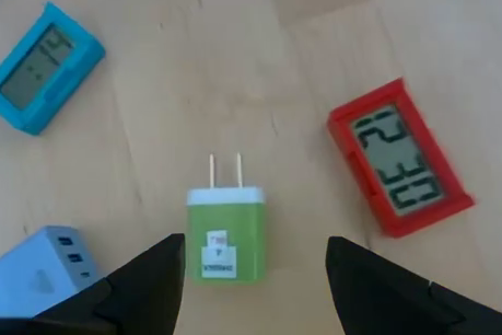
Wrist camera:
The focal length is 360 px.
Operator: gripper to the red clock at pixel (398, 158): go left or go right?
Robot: Compared with the jaws, the red clock at pixel (398, 158) is off to the right.
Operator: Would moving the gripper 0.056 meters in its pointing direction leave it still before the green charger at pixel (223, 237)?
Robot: No
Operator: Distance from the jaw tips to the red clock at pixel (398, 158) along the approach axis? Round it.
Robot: The along-axis distance from the fingertips to the red clock at pixel (398, 158) works out to 2 inches.
